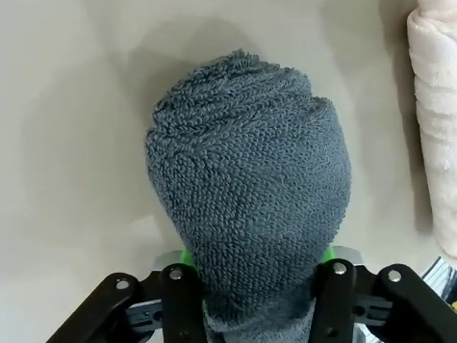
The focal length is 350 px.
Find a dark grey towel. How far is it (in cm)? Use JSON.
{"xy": [249, 170], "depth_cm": 10.0}
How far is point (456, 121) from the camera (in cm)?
18.3
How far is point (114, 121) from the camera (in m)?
0.141
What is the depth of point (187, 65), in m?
0.151
